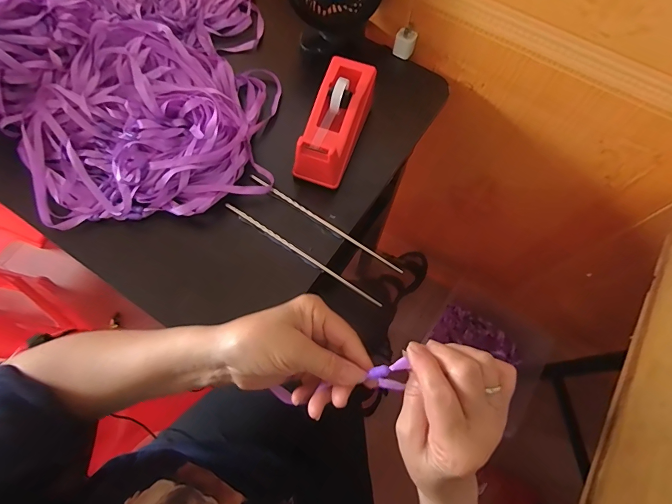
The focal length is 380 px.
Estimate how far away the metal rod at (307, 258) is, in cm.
45.1
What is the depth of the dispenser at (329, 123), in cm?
47.7
